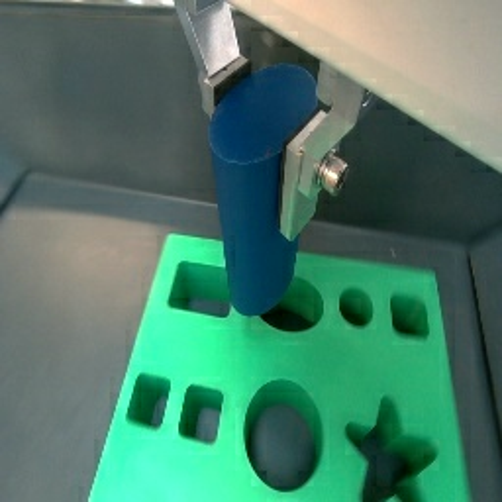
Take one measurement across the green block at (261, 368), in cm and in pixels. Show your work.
Physical size: about 23.3 cm
Edge pixels: (128, 368), (448, 368)
Size in the image = 448 - 128 = 320 px
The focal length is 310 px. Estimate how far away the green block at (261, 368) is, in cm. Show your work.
Distance = focal length * physical size / size in the image = 310 * 23.3 / 320 = 22.6 cm
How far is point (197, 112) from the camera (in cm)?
30.7
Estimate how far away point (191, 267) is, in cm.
27.4
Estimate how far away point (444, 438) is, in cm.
19.7
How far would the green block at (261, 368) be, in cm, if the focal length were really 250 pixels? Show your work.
Distance = focal length * physical size / size in the image = 250 * 23.3 / 320 = 18.2 cm
